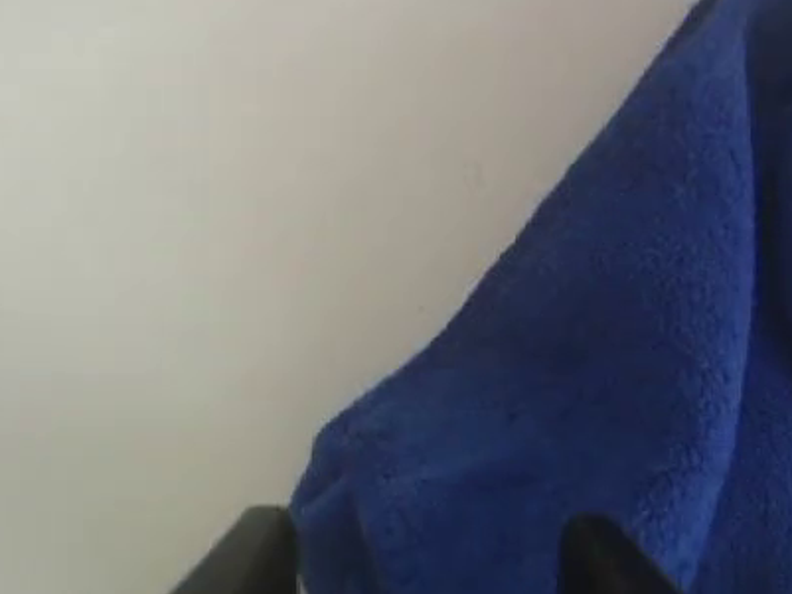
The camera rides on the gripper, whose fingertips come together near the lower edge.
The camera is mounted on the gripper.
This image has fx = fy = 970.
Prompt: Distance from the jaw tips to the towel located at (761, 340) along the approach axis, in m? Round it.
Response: It's 0.06 m.

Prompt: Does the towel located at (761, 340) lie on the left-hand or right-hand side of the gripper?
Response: Confirmed: right.

